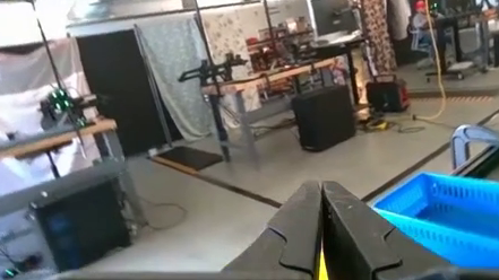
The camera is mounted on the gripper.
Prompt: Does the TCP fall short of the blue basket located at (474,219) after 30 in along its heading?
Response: Nope

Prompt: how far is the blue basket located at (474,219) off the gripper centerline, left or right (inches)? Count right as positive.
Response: +8.2

